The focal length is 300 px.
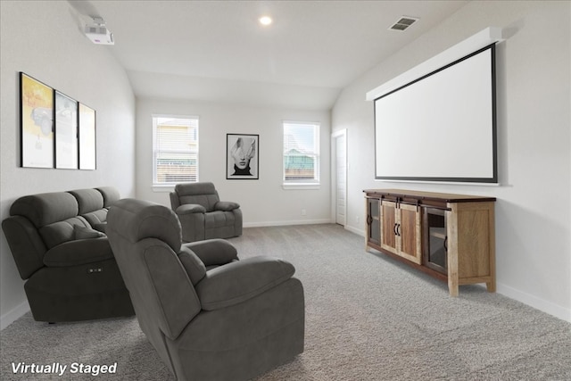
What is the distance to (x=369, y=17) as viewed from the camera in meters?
3.57

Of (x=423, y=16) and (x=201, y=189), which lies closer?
(x=423, y=16)

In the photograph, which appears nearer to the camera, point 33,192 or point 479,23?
point 33,192

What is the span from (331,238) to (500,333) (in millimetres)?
3307

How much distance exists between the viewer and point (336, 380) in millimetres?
1627

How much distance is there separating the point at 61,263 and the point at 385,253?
342cm

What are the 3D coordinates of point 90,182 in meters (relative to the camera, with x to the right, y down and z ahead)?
(-2.51, -0.10, 3.91)

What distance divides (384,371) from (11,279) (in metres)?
2.80

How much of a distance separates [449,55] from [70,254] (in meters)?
4.04

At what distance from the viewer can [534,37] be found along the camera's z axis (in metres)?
2.57

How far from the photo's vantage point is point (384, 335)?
2.09 m

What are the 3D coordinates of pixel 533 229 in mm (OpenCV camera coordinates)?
(2128, 337, 2604)

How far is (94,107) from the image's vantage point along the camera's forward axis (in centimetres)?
402

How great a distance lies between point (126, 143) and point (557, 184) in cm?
602

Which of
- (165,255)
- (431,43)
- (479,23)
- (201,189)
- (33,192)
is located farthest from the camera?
(201,189)

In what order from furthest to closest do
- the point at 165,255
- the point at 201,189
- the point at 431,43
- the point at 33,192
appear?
1. the point at 201,189
2. the point at 431,43
3. the point at 33,192
4. the point at 165,255

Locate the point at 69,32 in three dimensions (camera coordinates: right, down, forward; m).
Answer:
(-2.32, -1.70, 3.25)

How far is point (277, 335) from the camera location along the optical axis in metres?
1.65

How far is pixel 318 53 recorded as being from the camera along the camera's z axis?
4.64 m

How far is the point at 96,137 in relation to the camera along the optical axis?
13.5ft

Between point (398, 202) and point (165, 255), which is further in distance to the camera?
point (398, 202)

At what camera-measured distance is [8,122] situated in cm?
235

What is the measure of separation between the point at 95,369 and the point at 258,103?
228 inches
